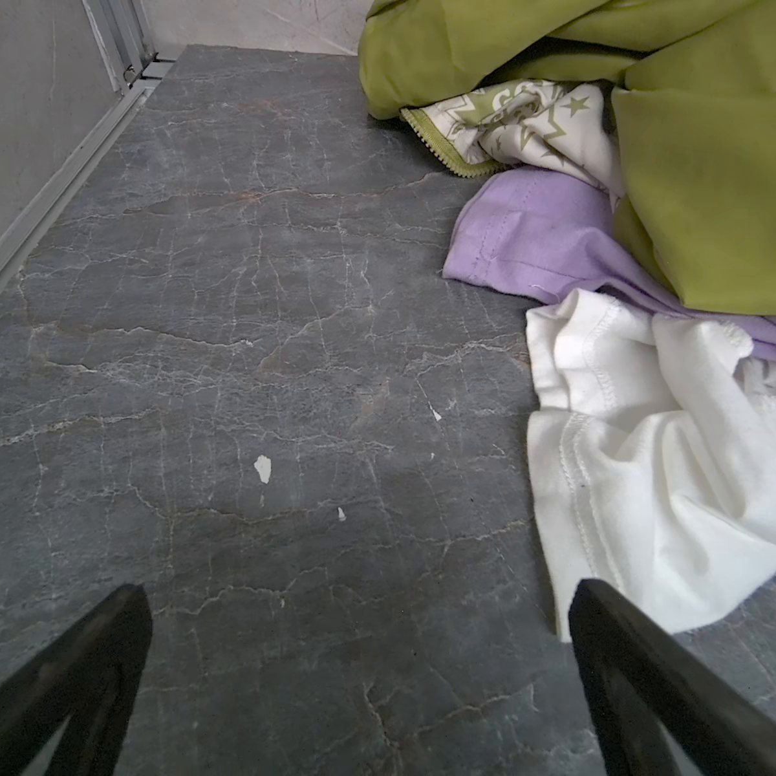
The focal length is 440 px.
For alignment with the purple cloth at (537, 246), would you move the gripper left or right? right
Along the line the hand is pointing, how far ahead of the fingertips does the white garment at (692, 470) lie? 47mm
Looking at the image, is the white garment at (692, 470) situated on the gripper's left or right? right
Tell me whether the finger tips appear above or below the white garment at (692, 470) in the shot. below
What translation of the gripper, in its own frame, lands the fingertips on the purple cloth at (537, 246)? 83mm right, 46mm up, 139mm forward
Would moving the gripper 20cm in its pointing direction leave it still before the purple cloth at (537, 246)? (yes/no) no
